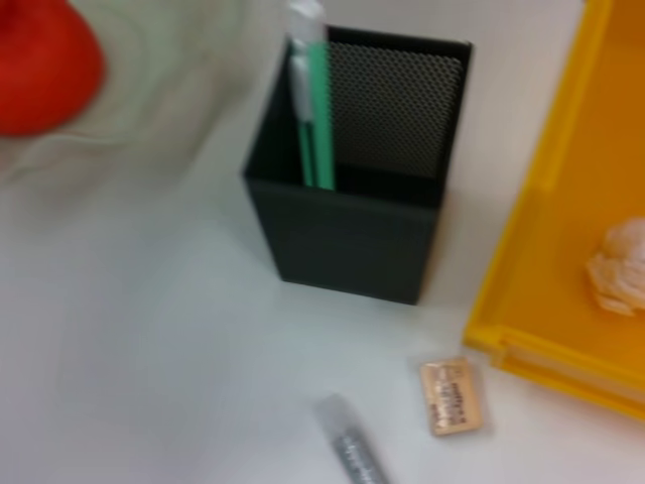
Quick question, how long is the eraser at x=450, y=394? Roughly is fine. 3cm.
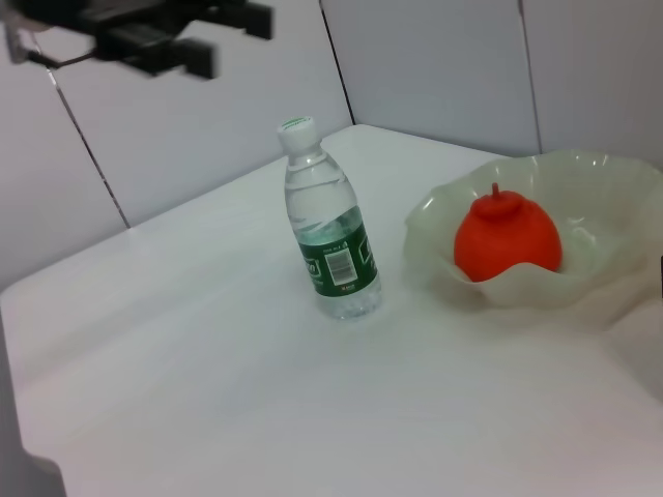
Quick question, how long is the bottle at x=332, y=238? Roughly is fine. 18cm.
